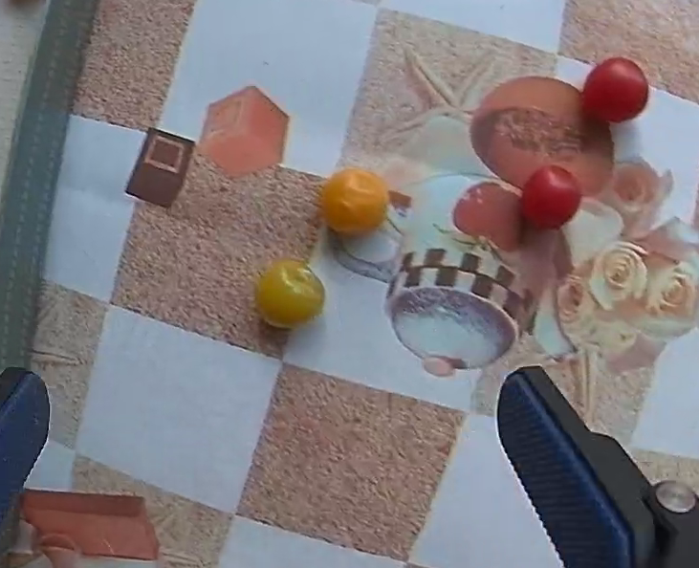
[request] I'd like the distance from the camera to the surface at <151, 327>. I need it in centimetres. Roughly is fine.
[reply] 20
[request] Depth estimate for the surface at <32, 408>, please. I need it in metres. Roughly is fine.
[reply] 0.10
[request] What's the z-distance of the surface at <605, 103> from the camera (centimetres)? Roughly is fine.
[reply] 18
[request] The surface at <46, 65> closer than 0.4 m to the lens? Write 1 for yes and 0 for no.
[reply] 1
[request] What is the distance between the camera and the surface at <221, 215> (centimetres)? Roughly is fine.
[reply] 20
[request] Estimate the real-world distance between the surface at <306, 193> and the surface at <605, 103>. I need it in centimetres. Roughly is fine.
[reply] 11
